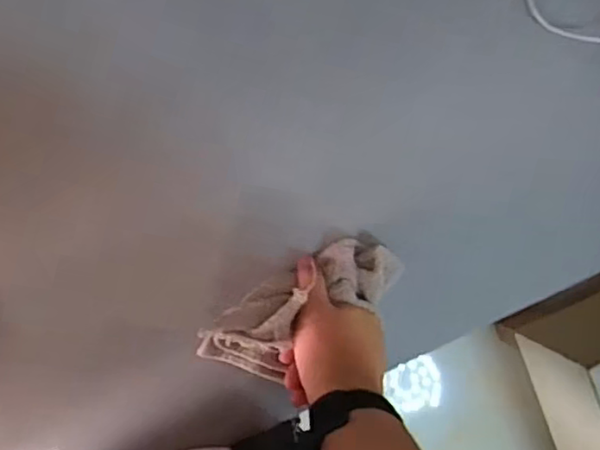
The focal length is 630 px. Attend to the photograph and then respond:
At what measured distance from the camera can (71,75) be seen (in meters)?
0.559

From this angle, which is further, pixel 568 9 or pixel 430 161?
pixel 430 161

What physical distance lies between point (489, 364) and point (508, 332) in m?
0.142

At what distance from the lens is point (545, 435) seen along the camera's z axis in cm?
131.2

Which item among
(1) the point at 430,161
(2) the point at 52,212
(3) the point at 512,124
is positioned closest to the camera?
(2) the point at 52,212

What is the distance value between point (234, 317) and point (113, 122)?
20.3cm

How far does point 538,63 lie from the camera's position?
27.18 inches

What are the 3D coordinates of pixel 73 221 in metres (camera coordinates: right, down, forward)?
(-0.198, -0.003, 0.575)

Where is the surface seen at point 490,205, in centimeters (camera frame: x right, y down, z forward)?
(24.0, -2.5, 76.9)

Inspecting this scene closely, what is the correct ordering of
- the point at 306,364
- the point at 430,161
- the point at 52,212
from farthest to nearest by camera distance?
the point at 430,161, the point at 52,212, the point at 306,364

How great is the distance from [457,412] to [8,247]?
1.293 metres

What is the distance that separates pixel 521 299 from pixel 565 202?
129mm

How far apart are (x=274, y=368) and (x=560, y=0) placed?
51.0 centimetres

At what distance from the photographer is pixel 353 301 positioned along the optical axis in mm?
561

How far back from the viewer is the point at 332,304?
0.543m

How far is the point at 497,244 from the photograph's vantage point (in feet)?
2.510

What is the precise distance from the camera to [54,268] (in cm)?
57.7

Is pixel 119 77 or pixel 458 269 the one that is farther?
pixel 458 269

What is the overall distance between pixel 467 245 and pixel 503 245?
5.1 centimetres

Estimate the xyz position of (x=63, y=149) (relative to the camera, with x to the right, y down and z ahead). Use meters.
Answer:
(-0.205, -0.066, 0.568)

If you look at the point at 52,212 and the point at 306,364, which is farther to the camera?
the point at 52,212

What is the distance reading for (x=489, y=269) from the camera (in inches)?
30.41

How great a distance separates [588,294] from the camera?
1217mm
